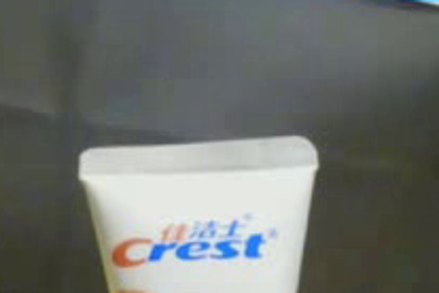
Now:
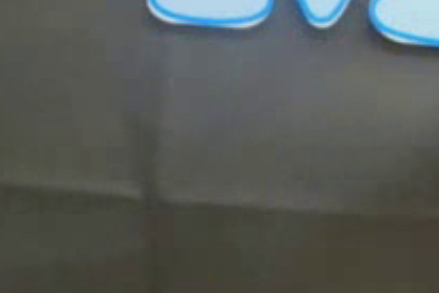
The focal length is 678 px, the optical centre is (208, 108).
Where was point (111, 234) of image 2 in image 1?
[19, 157]
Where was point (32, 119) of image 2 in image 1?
out of view
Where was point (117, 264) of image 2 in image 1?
[22, 190]
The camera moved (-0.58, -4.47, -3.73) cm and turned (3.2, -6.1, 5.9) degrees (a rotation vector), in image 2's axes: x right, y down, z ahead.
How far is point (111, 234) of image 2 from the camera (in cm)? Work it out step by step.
In image 1: (19, 157)
Lens distortion: too large to triangulate
Depth ≈ 70.8 cm
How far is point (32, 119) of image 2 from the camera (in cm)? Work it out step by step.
In image 1: out of view, so can't triangulate
Depth ≈ 70.4 cm
